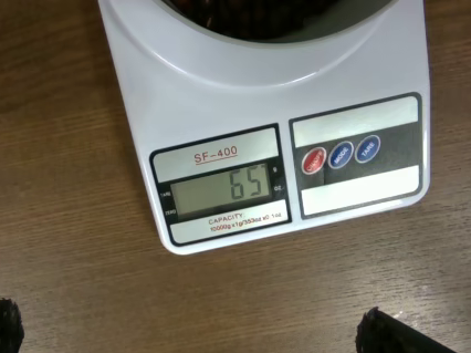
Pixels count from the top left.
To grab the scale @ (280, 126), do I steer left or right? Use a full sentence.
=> The side of the gripper that the scale @ (280, 126) is on is the right.
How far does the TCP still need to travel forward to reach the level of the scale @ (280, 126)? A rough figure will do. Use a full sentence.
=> The forward distance from the fingertips along the gripper's axis to the scale @ (280, 126) is 111 mm.
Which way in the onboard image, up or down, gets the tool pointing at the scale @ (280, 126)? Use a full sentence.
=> Pointing the TCP at the scale @ (280, 126) means moving it in the image up.
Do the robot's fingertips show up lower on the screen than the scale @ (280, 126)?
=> Yes.
